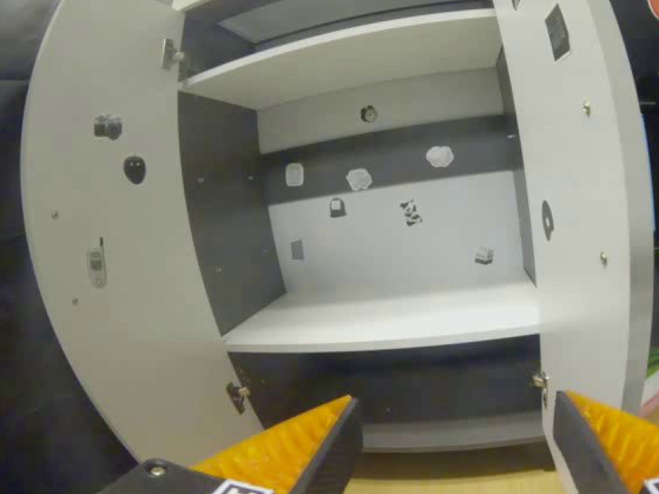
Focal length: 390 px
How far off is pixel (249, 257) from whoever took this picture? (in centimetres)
70.2 centimetres
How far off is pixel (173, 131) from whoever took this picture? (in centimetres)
49.1 centimetres
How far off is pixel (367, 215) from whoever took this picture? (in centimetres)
73.0 centimetres
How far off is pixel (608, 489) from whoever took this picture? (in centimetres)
5.8 centimetres
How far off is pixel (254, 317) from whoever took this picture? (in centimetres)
68.6 centimetres
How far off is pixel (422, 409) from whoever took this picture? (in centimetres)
63.3 centimetres
